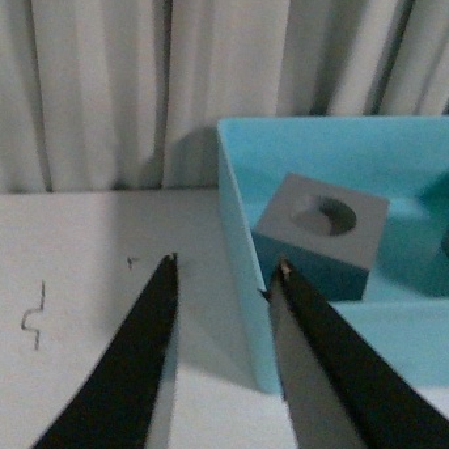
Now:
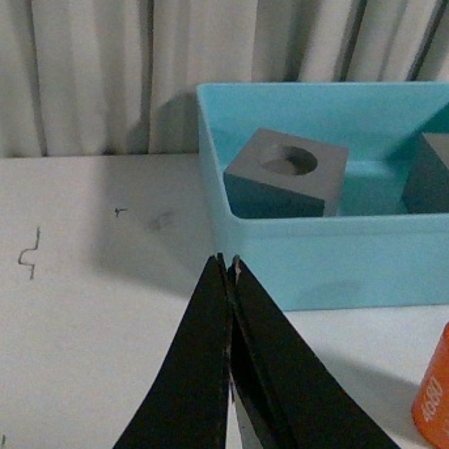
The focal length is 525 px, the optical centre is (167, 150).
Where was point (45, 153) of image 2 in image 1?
[50, 189]
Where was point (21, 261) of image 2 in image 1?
[25, 325]
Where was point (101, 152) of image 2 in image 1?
[111, 187]
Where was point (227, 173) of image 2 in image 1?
[256, 232]
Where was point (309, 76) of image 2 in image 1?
[340, 106]
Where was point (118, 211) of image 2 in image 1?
[131, 261]
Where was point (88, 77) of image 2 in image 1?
[97, 110]
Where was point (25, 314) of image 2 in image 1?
[29, 395]
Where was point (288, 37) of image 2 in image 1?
[319, 65]
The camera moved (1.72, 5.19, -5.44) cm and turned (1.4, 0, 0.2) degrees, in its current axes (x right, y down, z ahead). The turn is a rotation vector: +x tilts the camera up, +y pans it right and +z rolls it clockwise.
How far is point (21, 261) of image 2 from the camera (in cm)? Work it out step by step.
Match in image 1: (25, 325)
Lens distortion: small
With the camera's turn undone = (25, 325) rotated by (-1.4, 0, -0.2) degrees = (24, 340)
Shift in y = 340 − 261 = 79 px
Pixels from centre = 340 − 150 = 190 px
Depth = (focal length × move down − pixels from centre × move ahead) / shift = (525 × 5.19 − 190 × (-5.44)) / 79 = (2724.75 − (-1033.6)) / 79 = 3758.35 / 79 = 47.6 cm
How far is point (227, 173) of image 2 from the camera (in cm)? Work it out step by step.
Match in image 1: (256, 232)
Lens distortion: small
With the camera's turn undone = (256, 232) rotated by (-1.4, 0, -0.2) degrees = (257, 245)
Shift in y = 245 − 173 = 72 px
Pixels from centre = 245 − 150 = 95 px
Depth = (focal length × move down − pixels from centre × move ahead) / shift = (525 × 5.19 − 95 × (-5.44)) / 72 = (2724.75 − (-516.8)) / 72 = 3241.55 / 72 = 45.0 cm
